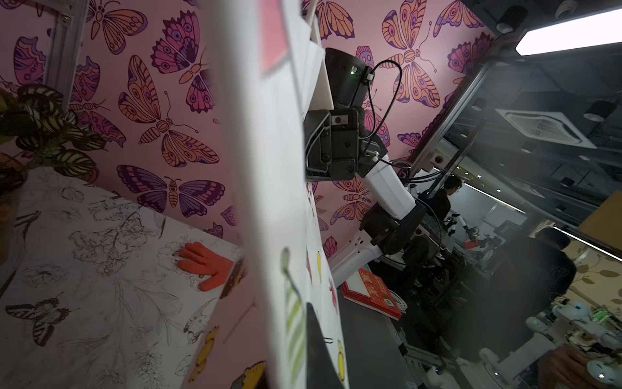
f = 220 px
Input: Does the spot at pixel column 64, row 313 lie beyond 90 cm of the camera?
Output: No
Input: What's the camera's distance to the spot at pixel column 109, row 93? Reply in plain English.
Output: Along the camera's viewing axis, the spot at pixel column 109, row 93 is 59.5 cm out.
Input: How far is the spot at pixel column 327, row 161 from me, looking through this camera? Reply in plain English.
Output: The estimated depth of the spot at pixel column 327, row 161 from the camera is 21.6 cm.
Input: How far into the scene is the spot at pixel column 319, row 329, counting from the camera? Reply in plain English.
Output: The picture puts the spot at pixel column 319, row 329 at a depth of 7.6 cm.
